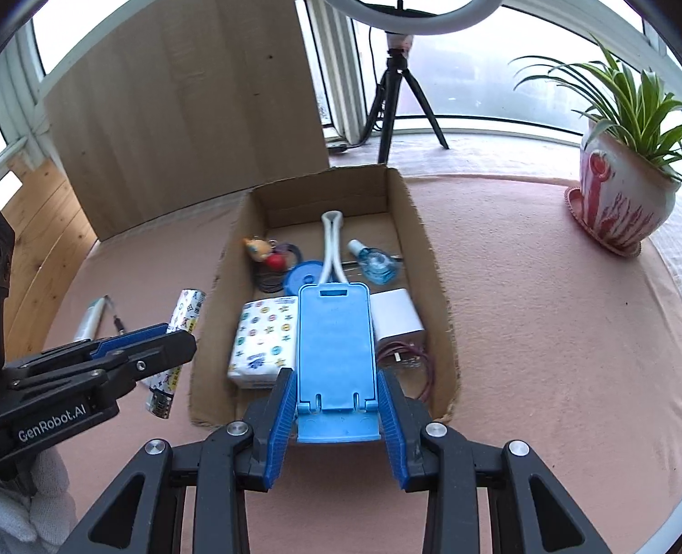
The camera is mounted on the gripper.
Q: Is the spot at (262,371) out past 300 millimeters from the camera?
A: no
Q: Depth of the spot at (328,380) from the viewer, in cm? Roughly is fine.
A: around 12 centimeters
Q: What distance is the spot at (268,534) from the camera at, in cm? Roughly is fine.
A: around 13 centimeters
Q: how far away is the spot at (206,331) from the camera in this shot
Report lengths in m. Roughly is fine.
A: around 0.19 meters
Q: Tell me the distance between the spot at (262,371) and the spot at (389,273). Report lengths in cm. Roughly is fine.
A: around 14 centimeters
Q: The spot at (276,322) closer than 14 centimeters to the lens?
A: no
